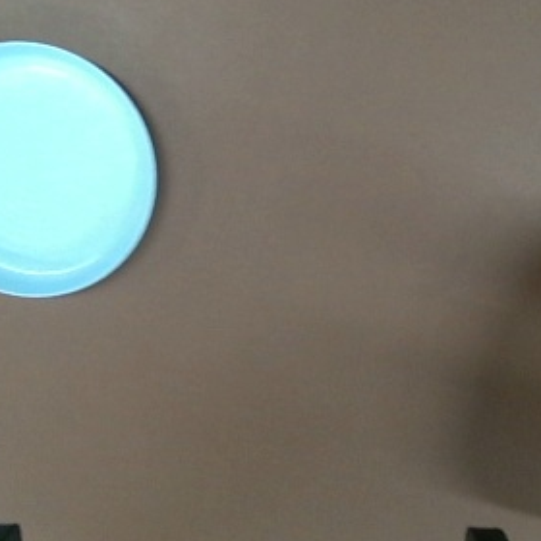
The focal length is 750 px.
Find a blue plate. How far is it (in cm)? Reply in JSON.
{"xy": [24, 147], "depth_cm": 55.1}
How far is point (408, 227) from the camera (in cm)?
58.1
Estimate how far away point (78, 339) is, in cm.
59.4
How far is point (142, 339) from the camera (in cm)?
59.6
